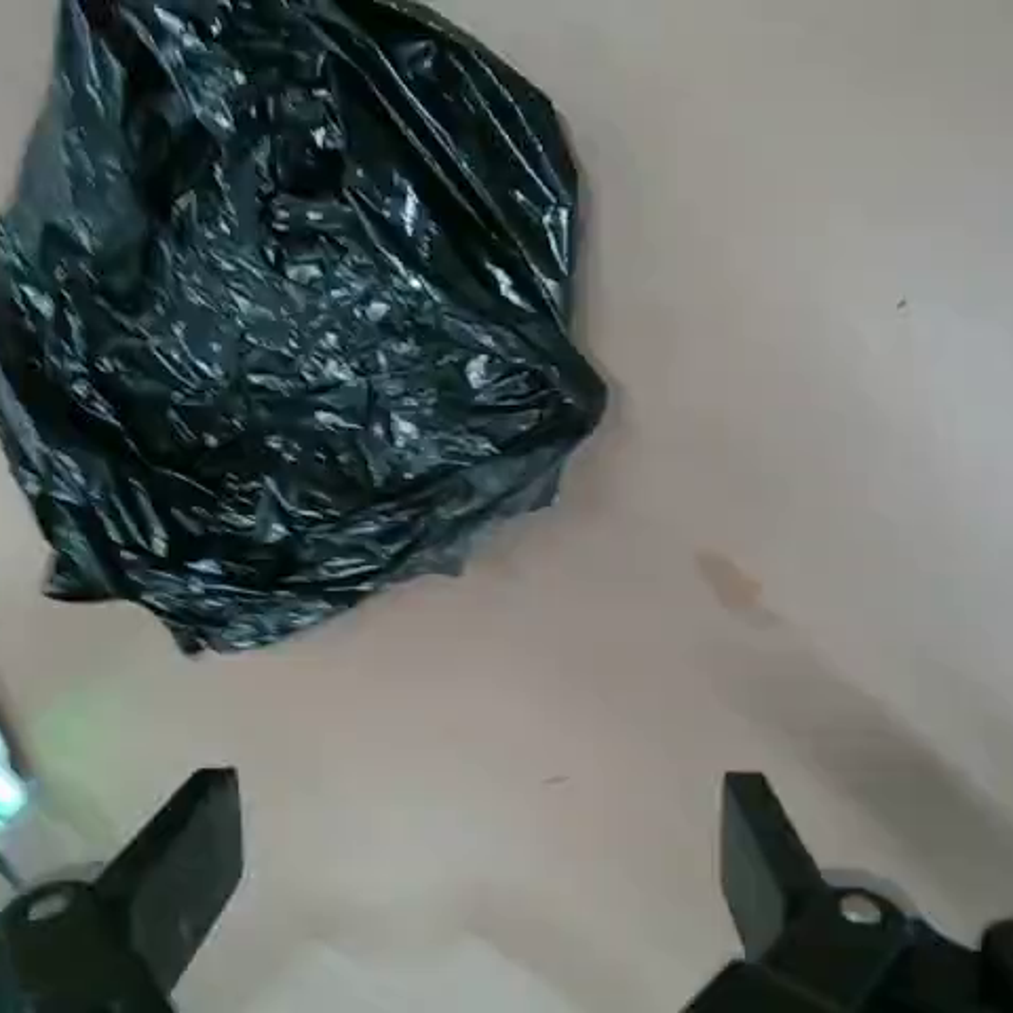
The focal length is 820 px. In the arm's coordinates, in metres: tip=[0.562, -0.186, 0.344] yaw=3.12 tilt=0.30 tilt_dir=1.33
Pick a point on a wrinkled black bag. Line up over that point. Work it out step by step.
Wrinkled black bag: pixel (264, 296)
Where the gripper would land: (558, 385)
Error right in the picture ~ -0.169 m
Error up in the picture ~ 0.037 m
Picture right, in the arm's axes = (cos(yaw), sin(yaw)) = (cos(3.12), sin(3.12)) = (-1.000, 0.022)
Picture up, in the arm's axes = (-sin(yaw), cos(yaw)) = (-0.022, -1.000)
Move = error right * picture right + error up * picture up = -0.169 * (-1.000, 0.022) + 0.037 * (-0.022, -1.000) = (0.168, -0.041) m
Target = tip + move = (0.562, -0.186) + (0.168, -0.041) = (0.730, -0.227) m
Length of the move = sqrt(0.168**2 + (-0.041)**2) = 0.173 m
Lined up before the move (within 0.02 m)? 0.173 >= 0.02, so no
